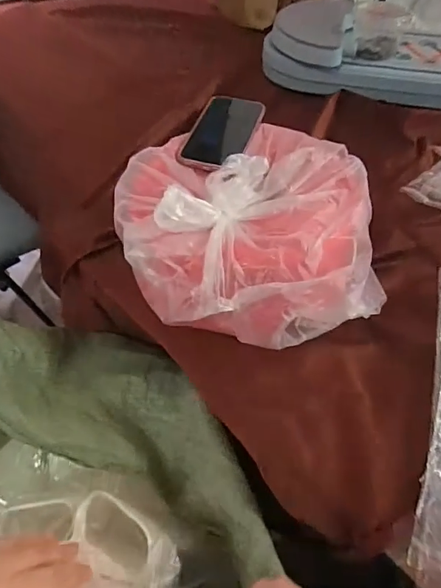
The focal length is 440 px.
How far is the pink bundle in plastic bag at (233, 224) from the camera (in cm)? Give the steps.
Edges: (114, 229), (369, 229)
True size ≈ 30.3 cm
Size in pixels = 369 - 114 = 255 px
Distance = focal length * true size / size in pixels = 440 * 30.3 / 255 = 52.3 cm
